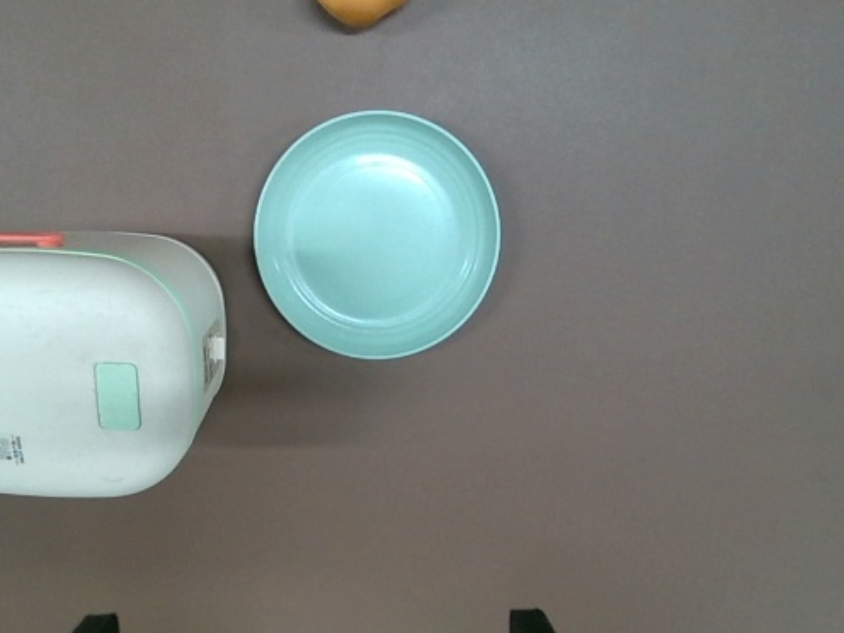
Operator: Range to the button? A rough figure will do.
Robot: 16 in
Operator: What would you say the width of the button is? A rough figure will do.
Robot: 1 in
